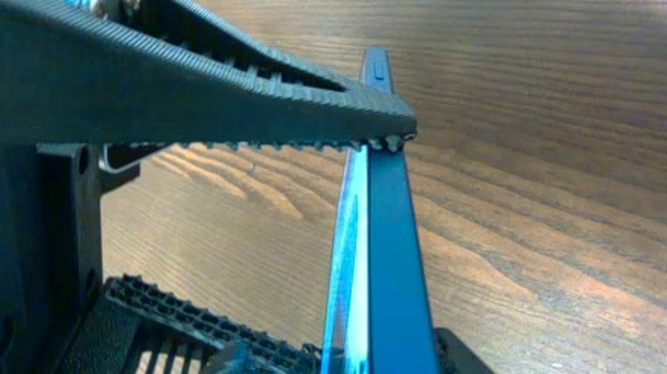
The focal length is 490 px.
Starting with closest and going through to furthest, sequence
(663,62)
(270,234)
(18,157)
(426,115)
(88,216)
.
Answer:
(18,157) < (88,216) < (663,62) < (426,115) < (270,234)

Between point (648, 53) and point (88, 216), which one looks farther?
point (648, 53)

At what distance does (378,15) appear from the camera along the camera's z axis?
1.191ft

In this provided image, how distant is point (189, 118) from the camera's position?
0.077 meters

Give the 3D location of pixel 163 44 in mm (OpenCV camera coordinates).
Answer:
(-26, -22, 76)

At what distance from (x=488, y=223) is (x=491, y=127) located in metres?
0.057

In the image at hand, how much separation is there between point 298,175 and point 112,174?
0.195 meters

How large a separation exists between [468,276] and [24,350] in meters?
0.209

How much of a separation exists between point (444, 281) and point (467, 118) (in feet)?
0.321

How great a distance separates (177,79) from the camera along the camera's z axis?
0.073m

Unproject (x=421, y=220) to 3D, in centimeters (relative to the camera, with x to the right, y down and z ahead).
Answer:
(5.2, 2.0, 28.9)

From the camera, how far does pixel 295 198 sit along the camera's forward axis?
0.349 meters

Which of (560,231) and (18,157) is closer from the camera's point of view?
(18,157)

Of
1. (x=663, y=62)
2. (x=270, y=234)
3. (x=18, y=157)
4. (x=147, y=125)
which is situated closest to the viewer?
(x=147, y=125)

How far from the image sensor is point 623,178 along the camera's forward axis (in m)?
0.237

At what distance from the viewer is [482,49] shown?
0.304 m

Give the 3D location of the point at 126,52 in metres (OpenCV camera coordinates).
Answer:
(-0.029, -0.019, 0.069)

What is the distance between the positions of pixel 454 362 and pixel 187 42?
0.081 meters

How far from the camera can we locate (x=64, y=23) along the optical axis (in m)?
0.065

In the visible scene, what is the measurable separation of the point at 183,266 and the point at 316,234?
13.1cm

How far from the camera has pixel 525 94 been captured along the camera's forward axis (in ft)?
0.915

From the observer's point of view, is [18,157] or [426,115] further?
[426,115]

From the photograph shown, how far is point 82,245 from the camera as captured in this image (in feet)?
0.424
